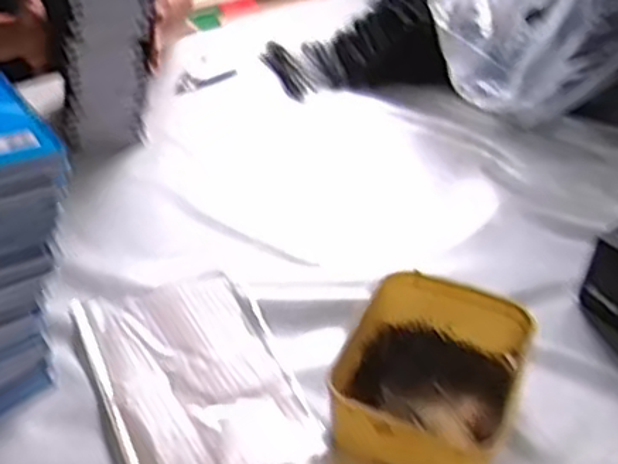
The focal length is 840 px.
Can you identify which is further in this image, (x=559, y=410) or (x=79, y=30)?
(x=79, y=30)

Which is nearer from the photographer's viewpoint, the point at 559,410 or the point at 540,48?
the point at 559,410

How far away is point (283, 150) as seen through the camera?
1206 mm

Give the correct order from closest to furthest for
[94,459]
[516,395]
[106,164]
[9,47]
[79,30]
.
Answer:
[94,459], [516,395], [79,30], [106,164], [9,47]

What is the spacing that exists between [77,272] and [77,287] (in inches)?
1.01

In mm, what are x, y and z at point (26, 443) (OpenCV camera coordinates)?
(-252, 188, 752)

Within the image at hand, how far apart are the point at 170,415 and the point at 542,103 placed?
716 millimetres

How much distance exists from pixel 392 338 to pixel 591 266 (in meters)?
0.261

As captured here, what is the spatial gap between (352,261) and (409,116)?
0.286 m

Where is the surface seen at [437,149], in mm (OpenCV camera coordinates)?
(183, -118, 1200)

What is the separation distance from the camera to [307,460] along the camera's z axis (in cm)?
76.6

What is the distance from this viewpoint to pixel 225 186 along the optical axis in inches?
45.32

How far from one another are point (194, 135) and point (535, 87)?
49.3 cm

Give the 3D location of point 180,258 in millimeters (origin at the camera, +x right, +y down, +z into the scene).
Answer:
(-147, 30, 963)

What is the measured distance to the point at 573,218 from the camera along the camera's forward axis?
1091 millimetres

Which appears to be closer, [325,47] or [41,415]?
[41,415]

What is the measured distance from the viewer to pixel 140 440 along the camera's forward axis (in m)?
0.761

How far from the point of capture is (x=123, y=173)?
3.615 ft

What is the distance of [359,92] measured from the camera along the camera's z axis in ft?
4.293

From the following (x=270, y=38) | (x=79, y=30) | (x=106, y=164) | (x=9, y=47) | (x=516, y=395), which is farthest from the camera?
(x=270, y=38)

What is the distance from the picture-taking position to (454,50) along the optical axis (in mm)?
1226

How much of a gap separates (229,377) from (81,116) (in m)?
0.456

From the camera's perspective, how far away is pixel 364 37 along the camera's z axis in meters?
1.381
